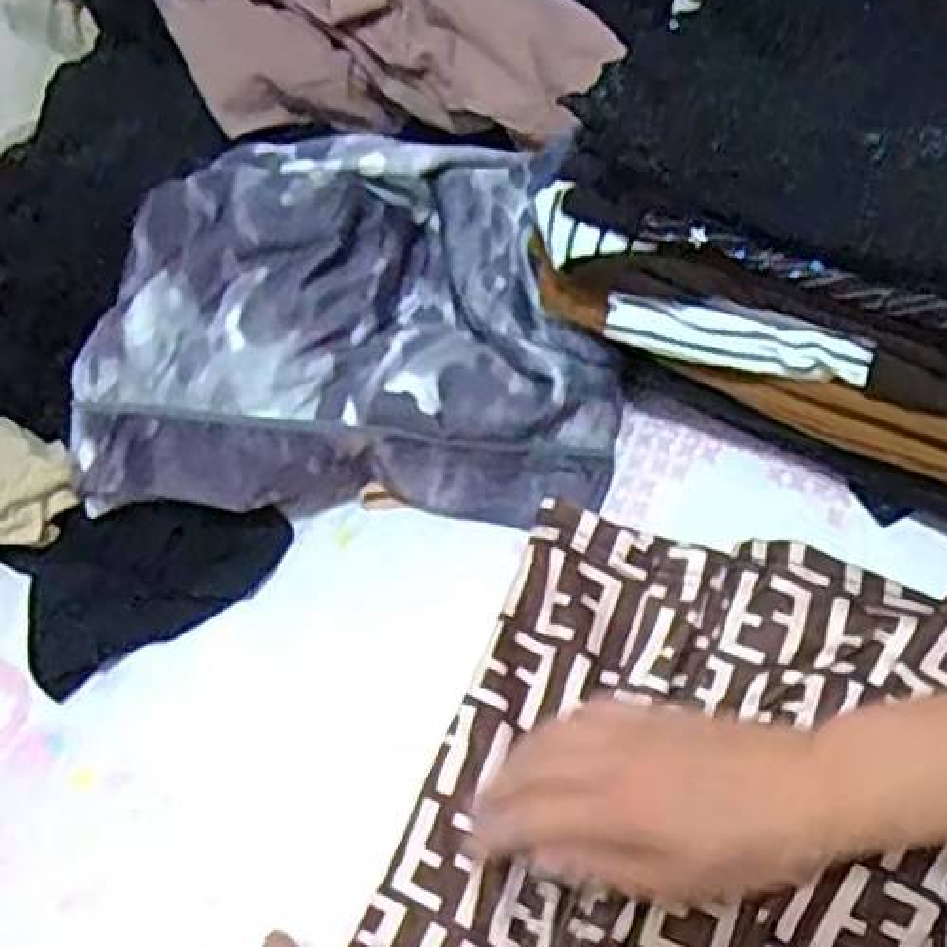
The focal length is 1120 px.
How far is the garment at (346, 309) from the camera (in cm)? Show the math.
Endpoints: (74, 362), (617, 362)
Physical size ≈ 29.0 cm
Size in the image = 617 - 74 = 543 px
Depth = focal length * physical size / size in the image = 1120 * 29.0 / 543 = 59.8 cm
